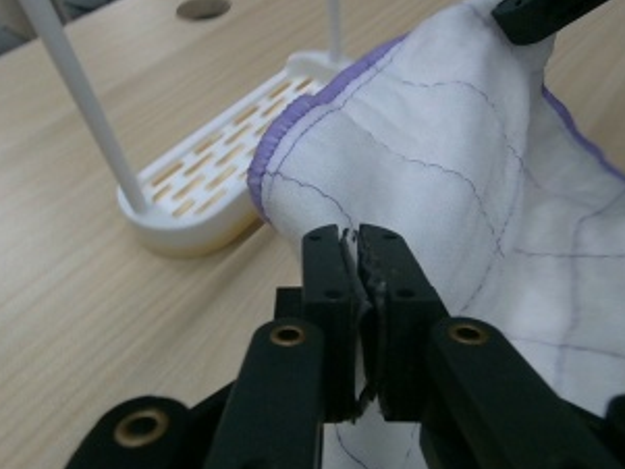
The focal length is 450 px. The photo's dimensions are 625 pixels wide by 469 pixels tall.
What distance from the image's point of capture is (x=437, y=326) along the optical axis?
0.072 m

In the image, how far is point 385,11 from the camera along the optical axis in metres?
0.377

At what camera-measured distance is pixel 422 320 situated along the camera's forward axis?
0.252ft

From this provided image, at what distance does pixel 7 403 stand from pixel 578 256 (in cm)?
26.2

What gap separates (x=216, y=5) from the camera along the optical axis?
41.0 centimetres

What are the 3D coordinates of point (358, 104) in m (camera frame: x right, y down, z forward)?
(0.017, -0.047, 0.164)

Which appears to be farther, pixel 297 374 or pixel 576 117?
pixel 576 117

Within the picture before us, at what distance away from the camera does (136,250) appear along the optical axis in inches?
9.27

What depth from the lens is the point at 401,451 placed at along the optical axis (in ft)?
0.525

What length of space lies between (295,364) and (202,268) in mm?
170

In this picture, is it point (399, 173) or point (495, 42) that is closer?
point (399, 173)

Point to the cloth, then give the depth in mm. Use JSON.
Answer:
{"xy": [453, 169], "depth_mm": 150}

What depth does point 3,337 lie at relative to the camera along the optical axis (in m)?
0.208

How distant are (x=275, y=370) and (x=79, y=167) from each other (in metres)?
0.263

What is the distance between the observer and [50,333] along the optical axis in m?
0.208

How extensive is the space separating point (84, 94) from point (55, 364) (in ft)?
0.391

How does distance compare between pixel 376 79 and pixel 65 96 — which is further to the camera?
pixel 65 96

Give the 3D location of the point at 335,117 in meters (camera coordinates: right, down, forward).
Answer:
(0.008, -0.040, 0.153)
